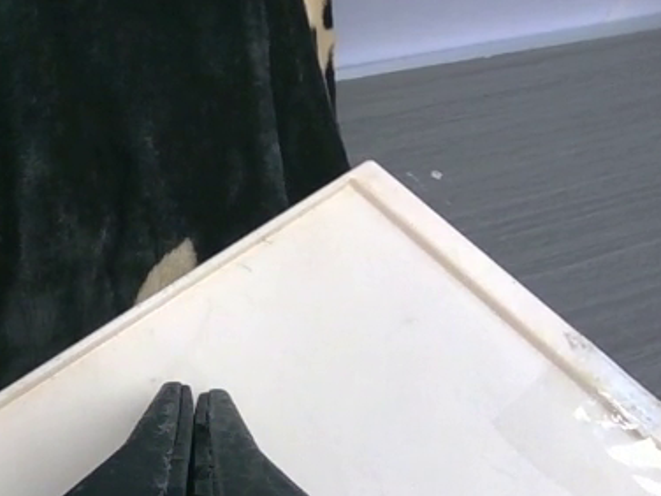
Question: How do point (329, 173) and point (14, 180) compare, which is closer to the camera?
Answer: Should be point (14, 180).

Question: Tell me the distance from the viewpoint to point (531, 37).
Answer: Somewhere near 681 mm.

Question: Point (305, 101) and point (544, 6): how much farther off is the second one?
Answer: That's about 331 mm.

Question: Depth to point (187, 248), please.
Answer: 299 mm or so.

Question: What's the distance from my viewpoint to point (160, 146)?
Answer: That's 286 mm.

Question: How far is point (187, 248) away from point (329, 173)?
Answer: They're about 95 mm apart.

